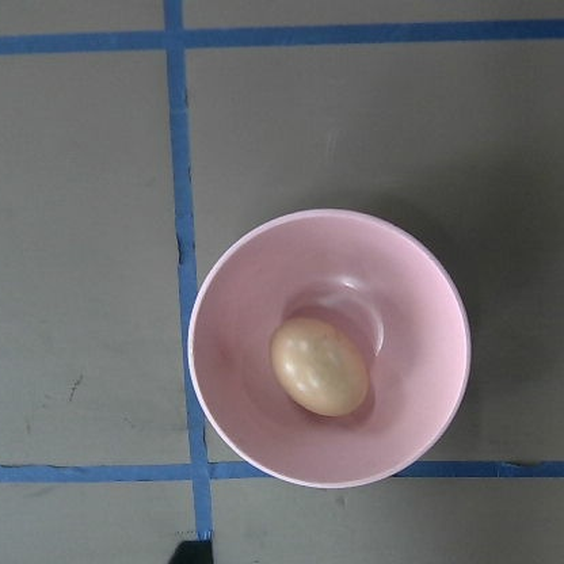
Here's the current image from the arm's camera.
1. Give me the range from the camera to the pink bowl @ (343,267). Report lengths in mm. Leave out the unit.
334
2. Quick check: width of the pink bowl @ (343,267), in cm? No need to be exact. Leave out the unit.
13
